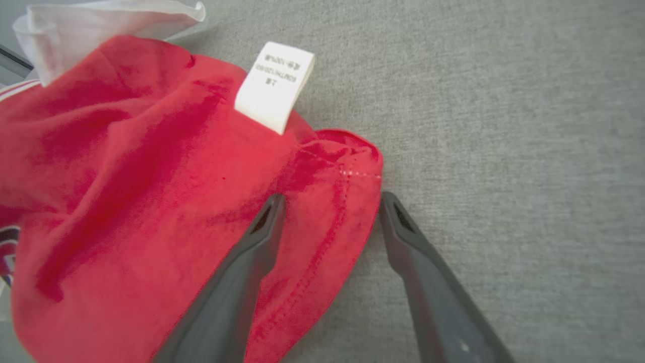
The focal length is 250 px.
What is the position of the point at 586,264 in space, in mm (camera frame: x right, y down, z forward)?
(89, 28, 79)

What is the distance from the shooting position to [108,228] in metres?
0.125

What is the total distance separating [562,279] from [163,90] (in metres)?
0.201

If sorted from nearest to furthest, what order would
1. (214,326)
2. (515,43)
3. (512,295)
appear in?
(214,326) → (512,295) → (515,43)

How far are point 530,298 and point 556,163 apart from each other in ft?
0.167

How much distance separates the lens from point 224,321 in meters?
0.060

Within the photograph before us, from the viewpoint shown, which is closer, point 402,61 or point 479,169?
point 479,169

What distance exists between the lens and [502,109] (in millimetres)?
103

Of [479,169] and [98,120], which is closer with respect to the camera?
[479,169]

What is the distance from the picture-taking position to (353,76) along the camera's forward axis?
13.1cm

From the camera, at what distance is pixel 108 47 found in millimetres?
139

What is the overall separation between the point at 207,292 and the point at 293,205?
0.049 m

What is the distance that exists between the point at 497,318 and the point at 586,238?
0.135 feet

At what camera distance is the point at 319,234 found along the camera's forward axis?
0.324 feet

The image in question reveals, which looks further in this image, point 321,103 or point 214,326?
point 321,103

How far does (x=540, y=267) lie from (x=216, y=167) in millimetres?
136

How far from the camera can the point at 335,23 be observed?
0.149m

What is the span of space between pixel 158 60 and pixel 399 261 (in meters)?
0.170

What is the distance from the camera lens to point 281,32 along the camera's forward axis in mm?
163

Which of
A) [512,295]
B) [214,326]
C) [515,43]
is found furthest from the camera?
[515,43]

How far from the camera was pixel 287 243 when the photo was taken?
0.338 ft

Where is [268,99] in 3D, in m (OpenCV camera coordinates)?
(-0.021, -0.032, 0.098)

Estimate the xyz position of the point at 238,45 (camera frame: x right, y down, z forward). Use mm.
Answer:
(-59, -95, 173)
